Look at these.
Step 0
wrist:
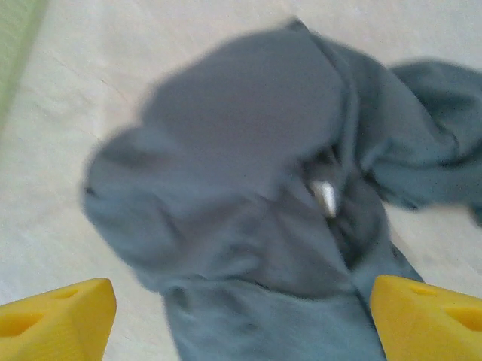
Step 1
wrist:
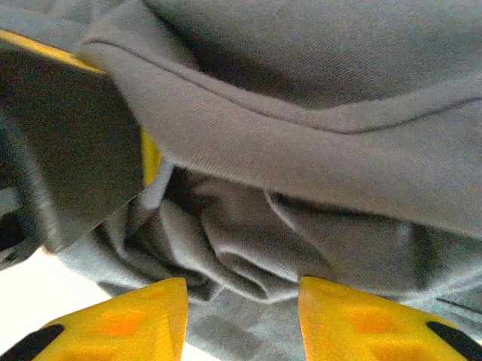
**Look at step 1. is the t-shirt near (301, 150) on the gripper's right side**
Yes

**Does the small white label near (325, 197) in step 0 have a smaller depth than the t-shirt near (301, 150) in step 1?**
No

